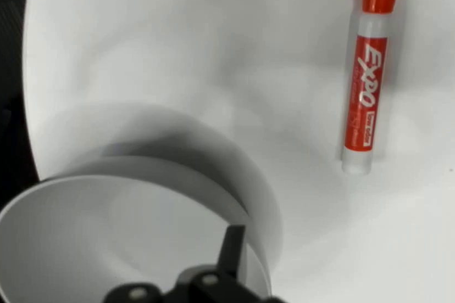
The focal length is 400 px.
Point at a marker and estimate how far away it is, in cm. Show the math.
Position in the image: (371, 69)
Endpoints: (351, 82), (381, 86)
Size in the image = √((381 - 351)² + (86 - 82)²) = 30 px
Physical size ≈ 1.7 cm
Depth = focal length · physical size / size in the image = 400 · 1.7 / 30 = 22.7 cm
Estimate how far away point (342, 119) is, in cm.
25.0
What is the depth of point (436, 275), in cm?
31.4
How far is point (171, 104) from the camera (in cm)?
24.9
